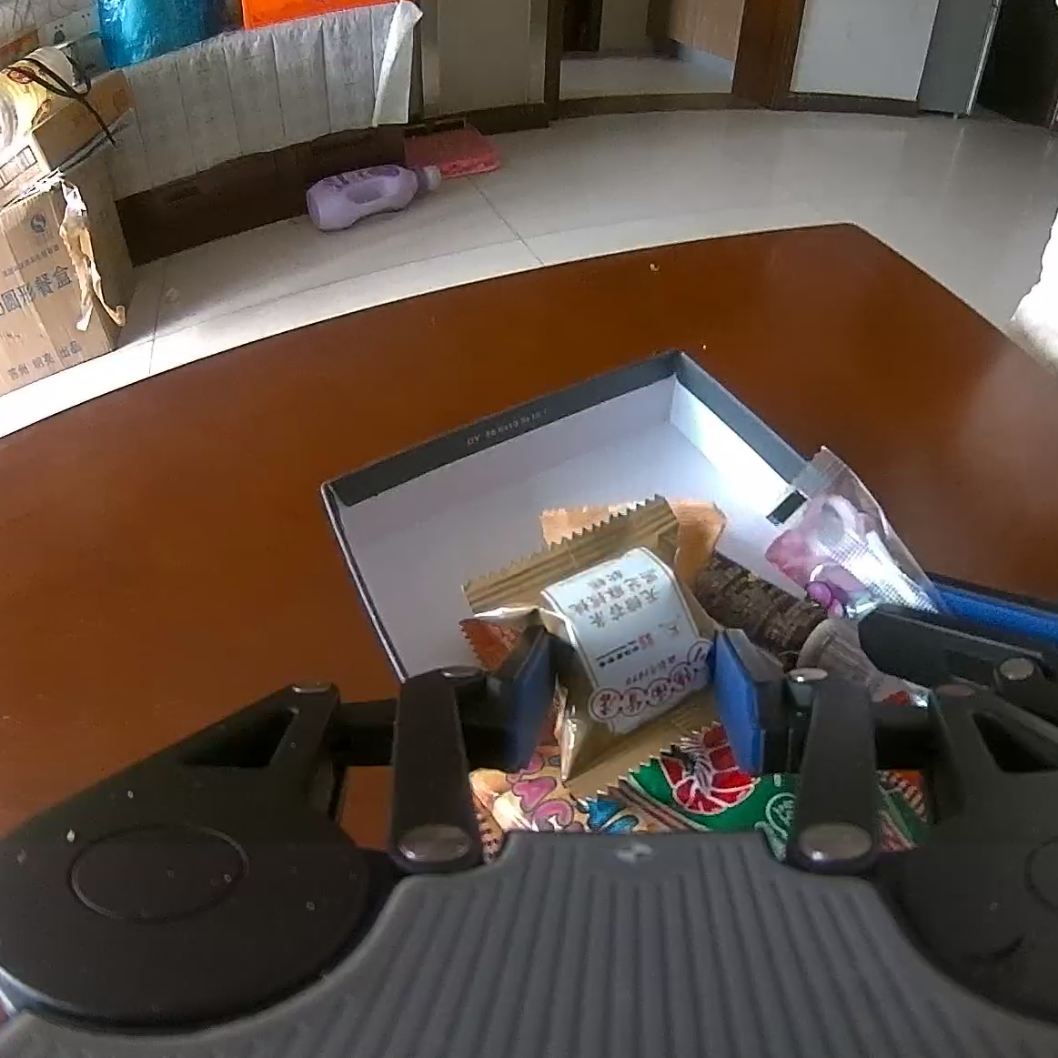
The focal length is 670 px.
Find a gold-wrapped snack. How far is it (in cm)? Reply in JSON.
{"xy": [606, 591], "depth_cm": 13.7}
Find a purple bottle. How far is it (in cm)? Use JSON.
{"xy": [337, 201], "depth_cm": 134.9}
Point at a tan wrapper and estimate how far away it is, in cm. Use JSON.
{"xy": [600, 756], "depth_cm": 13.8}
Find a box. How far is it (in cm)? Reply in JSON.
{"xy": [438, 513], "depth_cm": 28.6}
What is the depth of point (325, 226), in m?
1.365
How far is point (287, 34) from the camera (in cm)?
110.9
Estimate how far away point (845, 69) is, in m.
2.287
